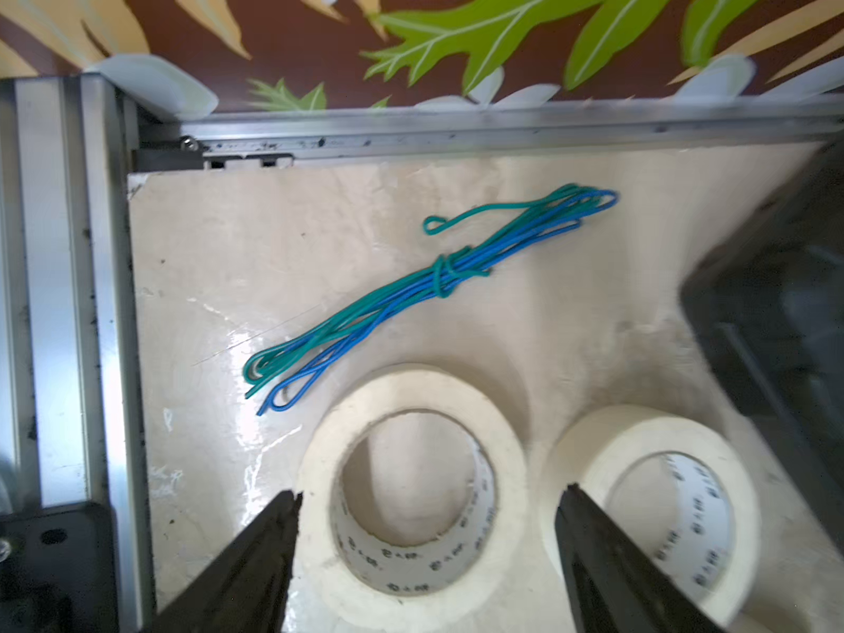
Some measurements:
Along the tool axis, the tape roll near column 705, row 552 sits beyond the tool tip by 6 cm.
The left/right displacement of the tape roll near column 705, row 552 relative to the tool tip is 15 cm right.
